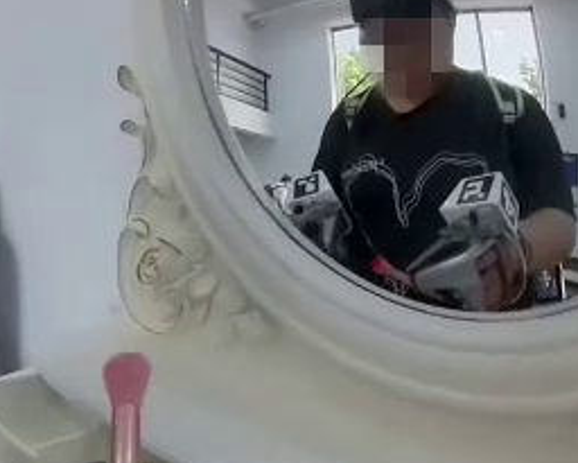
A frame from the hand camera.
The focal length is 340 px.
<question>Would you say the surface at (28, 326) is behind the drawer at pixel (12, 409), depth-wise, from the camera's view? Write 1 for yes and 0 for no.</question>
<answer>1</answer>
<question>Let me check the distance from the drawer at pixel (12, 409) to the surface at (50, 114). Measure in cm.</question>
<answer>My estimate is 53.9 cm.</answer>
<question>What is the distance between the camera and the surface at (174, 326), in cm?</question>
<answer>About 34.5 cm from the camera.</answer>
